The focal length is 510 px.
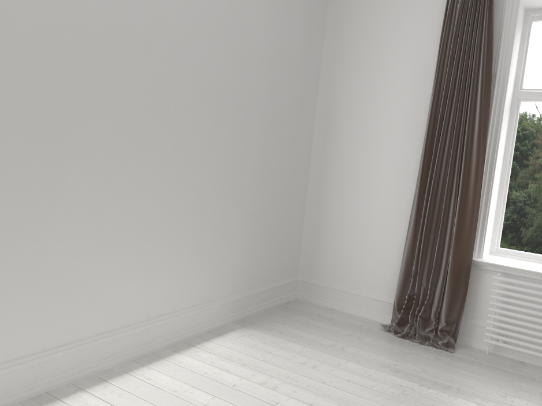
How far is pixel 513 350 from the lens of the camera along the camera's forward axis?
12.4 ft

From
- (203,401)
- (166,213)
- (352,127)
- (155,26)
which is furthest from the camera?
(352,127)

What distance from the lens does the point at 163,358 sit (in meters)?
3.13

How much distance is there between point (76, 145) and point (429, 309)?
286 cm

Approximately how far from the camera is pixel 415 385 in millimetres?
3137

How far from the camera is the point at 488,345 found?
381 centimetres

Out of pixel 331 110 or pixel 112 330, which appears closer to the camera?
pixel 112 330

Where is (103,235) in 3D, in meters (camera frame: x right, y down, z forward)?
(-0.91, 0.18, 2.77)

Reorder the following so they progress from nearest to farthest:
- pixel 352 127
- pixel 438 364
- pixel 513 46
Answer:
pixel 438 364, pixel 513 46, pixel 352 127

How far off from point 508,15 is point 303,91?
1.63 metres

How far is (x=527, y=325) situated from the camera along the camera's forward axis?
3.64 metres

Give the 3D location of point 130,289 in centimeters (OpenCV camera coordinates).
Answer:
(-82, 51, 300)

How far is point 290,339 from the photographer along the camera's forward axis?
12.1 feet

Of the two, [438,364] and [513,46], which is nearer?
[438,364]

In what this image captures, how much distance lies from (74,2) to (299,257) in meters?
2.97

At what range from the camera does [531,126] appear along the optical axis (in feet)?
13.2

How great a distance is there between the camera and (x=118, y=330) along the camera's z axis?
2.95 m

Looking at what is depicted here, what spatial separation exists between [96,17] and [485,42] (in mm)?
2713

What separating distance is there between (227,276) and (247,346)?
1.88 feet

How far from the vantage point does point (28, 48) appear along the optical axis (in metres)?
2.27

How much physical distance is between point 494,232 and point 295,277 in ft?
5.66

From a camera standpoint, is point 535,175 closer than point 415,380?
No

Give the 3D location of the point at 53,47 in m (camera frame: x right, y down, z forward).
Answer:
(-1.02, -0.73, 2.37)
